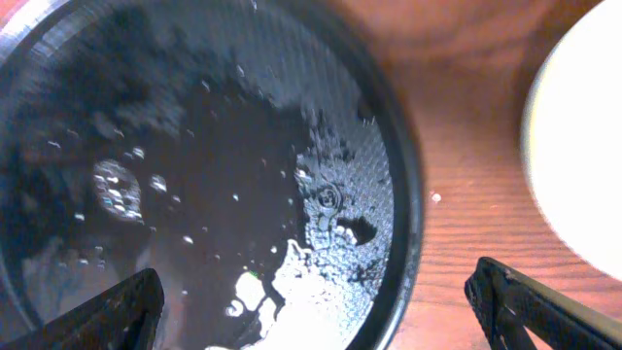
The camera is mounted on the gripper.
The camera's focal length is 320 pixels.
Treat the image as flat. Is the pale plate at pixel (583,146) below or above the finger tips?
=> above
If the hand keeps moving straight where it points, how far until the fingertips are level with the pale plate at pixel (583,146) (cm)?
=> 12.4
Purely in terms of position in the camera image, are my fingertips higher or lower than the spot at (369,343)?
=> higher
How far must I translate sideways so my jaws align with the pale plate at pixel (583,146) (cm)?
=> 18.1 right
